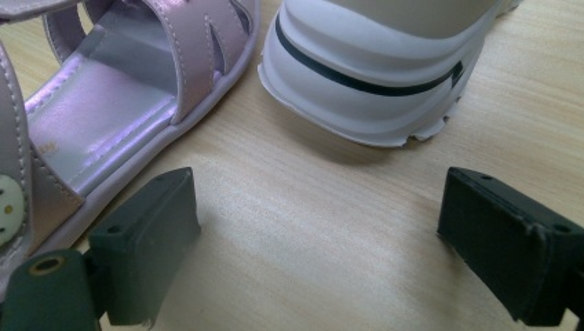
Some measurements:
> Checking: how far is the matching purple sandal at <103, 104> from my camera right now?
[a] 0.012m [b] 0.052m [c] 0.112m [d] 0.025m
[c] 0.112m
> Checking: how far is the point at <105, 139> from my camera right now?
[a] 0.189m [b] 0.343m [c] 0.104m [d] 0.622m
[c] 0.104m
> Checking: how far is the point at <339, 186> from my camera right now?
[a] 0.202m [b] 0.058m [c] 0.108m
[c] 0.108m
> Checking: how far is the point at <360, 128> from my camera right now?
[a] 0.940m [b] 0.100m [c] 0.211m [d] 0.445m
[b] 0.100m
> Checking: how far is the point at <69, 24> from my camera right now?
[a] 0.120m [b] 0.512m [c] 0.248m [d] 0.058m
[a] 0.120m
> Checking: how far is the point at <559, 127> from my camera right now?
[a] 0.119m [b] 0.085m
[a] 0.119m
